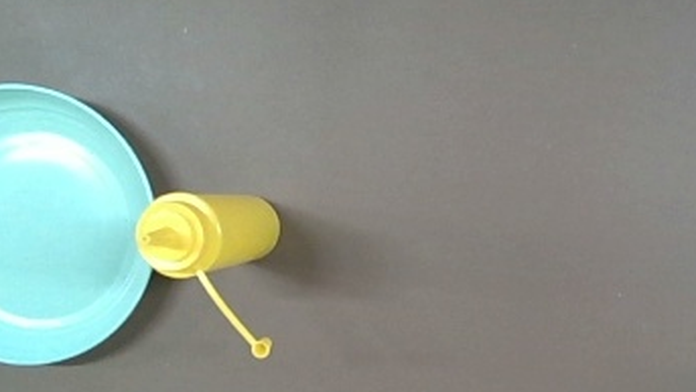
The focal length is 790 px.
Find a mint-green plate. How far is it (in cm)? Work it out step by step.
Position in the image: (15, 191)
Endpoints: (12, 362), (20, 86)
Apparent size = sqrt((20 - 12)**2 + (362 - 86)**2) = 276 px
Real size ~ 19.7 cm
Distance = focal length * real size / apparent size = 790 * 19.7 / 276 = 56.4 cm
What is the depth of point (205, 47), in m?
0.560
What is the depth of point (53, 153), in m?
0.563
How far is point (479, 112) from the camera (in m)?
0.559
